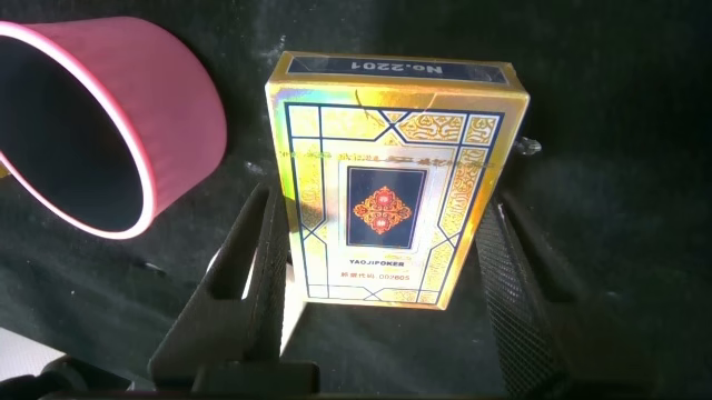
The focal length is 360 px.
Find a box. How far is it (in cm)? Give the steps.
Location: (389, 167)
Opposite edges: (279, 175), (494, 187)
Size in the image = √((494 - 279)² + (187 - 175)²) = 215 px
Actual size ≈ 6.7 cm
Distance = focal length · actual size / size in the image = 360 · 6.7 / 215 = 11.2 cm
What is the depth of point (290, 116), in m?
0.101
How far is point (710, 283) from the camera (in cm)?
13.6
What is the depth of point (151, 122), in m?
0.128
